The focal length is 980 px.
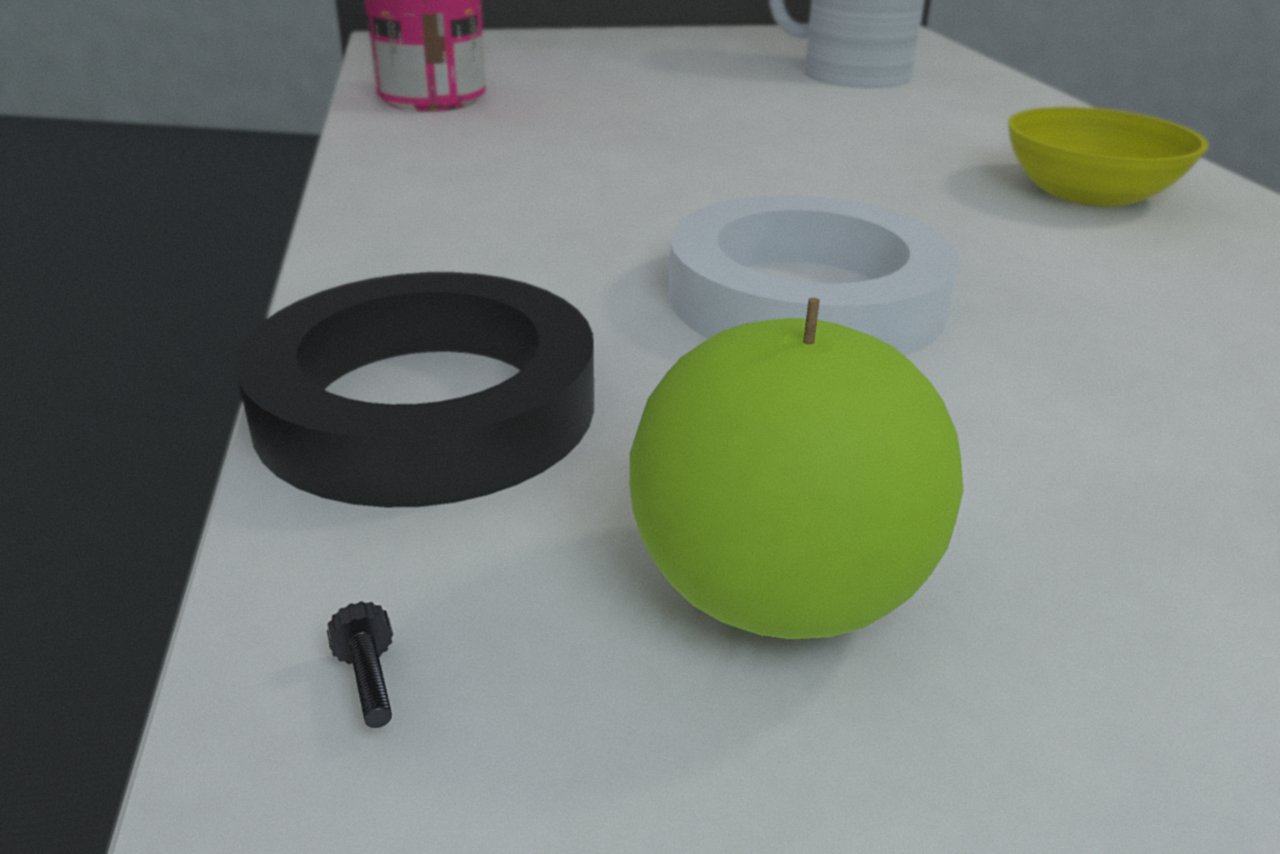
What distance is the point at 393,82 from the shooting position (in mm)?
617

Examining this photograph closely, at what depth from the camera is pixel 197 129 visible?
10.763ft

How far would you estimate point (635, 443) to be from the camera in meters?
0.230

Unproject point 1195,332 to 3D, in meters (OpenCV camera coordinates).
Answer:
(0.218, -0.037, 0.386)

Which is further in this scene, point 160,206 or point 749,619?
point 160,206

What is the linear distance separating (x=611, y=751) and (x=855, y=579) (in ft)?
0.209

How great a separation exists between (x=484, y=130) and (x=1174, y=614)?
475 mm

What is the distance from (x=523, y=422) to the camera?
282mm

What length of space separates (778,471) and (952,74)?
0.649 meters

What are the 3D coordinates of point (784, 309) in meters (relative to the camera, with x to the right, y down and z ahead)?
(0.051, -0.042, 0.348)

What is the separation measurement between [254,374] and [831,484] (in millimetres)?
185

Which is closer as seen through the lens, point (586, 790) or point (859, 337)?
point (586, 790)

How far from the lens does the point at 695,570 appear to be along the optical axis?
0.698 ft

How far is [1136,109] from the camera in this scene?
113.34 inches

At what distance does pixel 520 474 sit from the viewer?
0.952ft

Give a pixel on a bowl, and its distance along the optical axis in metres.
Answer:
(1107, 139), 0.542 metres

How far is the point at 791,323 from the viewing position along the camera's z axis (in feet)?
0.745

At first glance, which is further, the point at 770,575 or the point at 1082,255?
the point at 1082,255
